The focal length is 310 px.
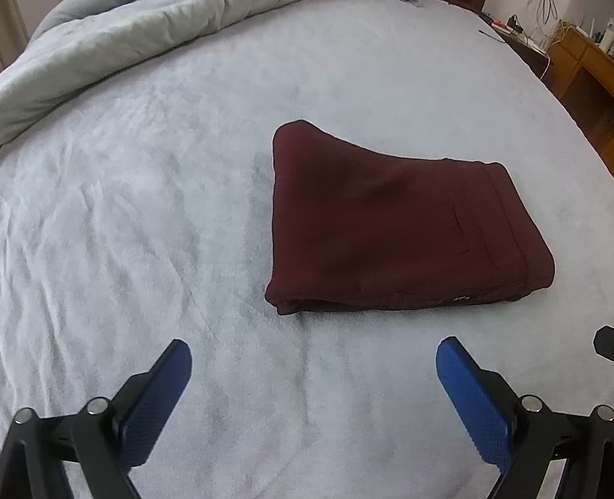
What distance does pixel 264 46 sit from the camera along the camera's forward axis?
0.506 meters

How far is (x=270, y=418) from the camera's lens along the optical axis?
0.664 ft

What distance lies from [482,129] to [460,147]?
9.7 centimetres

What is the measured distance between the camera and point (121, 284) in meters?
0.243

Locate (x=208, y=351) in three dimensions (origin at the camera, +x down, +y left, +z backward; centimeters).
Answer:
(8.2, 7.9, -22.6)

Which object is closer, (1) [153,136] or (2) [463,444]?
(2) [463,444]

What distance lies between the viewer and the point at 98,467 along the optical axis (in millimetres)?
42

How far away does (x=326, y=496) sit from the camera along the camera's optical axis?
0.171 m

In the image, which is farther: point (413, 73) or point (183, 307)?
point (413, 73)

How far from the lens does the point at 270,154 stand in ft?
1.135

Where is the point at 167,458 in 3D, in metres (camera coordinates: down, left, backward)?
(0.160, 0.109, -0.177)

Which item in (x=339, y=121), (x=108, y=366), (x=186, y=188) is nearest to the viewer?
(x=108, y=366)

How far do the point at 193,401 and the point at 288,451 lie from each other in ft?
0.271

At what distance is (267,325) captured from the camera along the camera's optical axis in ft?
0.785

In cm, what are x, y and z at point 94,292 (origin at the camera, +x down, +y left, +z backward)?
(4.0, 20.0, -23.5)

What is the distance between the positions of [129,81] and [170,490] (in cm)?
58.0

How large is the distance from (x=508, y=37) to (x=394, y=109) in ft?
4.165

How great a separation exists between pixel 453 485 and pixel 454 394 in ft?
0.586

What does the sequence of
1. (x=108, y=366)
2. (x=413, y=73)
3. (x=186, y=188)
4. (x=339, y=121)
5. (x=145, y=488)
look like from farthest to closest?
(x=413, y=73) > (x=339, y=121) > (x=186, y=188) > (x=108, y=366) > (x=145, y=488)

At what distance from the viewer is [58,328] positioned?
212 millimetres

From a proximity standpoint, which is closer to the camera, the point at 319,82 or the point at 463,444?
the point at 463,444

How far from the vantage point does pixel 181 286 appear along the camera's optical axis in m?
0.251

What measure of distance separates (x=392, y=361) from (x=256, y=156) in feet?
0.858
